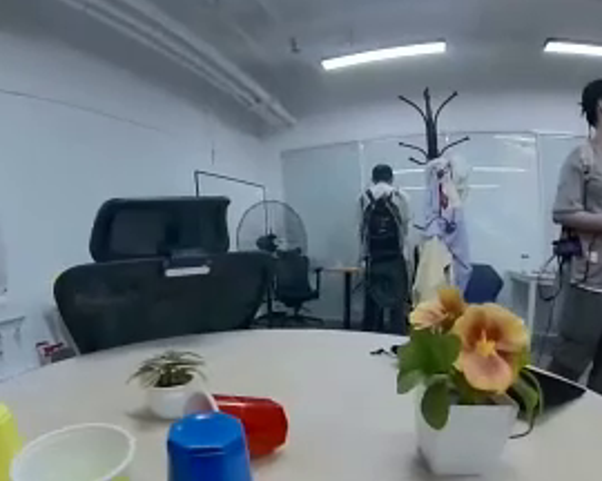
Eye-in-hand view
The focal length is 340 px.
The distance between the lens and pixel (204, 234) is 2.6 feet.
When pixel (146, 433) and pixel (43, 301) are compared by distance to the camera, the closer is pixel (146, 433).
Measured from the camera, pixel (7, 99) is 5.4 feet away.
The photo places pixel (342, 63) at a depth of 12.1 feet.
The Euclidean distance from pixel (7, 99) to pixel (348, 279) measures 12.2 feet.
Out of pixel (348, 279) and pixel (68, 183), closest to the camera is pixel (68, 183).
